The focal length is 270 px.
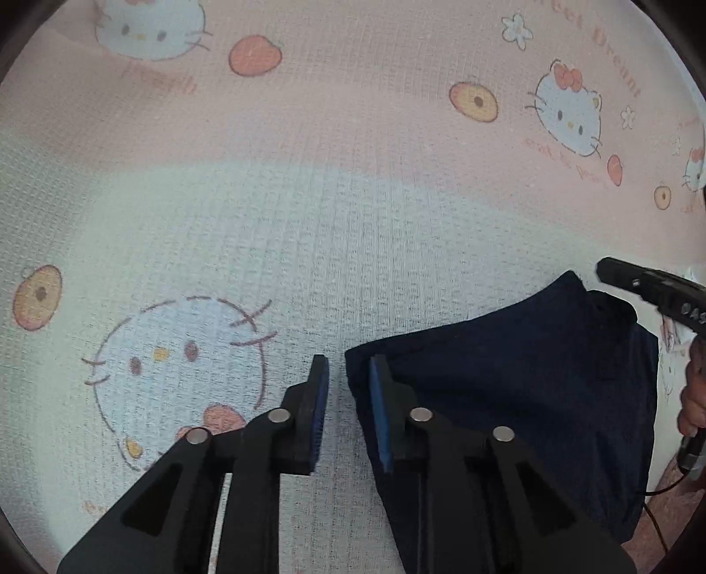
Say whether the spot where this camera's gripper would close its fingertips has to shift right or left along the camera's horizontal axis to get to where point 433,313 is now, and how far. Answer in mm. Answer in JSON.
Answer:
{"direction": "right", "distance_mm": 45}

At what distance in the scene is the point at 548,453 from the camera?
10.7cm

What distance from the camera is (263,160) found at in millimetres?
157

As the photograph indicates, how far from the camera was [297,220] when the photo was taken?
145 mm

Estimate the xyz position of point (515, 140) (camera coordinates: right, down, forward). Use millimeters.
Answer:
(176, -158, 210)

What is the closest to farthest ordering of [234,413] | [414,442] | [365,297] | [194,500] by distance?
1. [194,500]
2. [414,442]
3. [234,413]
4. [365,297]

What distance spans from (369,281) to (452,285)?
47 millimetres

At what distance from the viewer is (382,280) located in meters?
0.14

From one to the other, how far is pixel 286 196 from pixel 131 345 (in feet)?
0.40

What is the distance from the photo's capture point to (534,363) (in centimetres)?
12.3

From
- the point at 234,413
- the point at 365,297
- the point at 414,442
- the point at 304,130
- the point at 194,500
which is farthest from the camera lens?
the point at 304,130

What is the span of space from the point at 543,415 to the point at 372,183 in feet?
0.57

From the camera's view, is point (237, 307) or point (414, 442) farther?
point (237, 307)

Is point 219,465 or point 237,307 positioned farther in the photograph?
point 237,307

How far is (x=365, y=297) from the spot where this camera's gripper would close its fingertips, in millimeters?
34

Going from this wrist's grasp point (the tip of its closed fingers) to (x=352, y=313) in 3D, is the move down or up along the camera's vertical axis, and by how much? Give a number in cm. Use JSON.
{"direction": "up", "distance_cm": 2.5}

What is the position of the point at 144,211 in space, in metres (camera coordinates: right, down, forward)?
(-0.132, -0.053, 0.136)

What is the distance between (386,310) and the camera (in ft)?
0.43

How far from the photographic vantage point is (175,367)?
0.11m

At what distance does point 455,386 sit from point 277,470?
0.294 ft

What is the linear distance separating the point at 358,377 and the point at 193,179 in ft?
0.52

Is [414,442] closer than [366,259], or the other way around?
[414,442]

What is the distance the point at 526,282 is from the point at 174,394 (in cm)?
21.1

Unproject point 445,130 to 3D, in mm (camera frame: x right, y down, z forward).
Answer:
(85, -139, 192)

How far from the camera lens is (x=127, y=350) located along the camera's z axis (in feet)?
0.36

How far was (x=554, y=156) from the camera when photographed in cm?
21.6

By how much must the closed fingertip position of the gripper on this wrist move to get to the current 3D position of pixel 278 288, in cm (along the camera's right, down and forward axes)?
(-3.3, -3.7, 0.0)
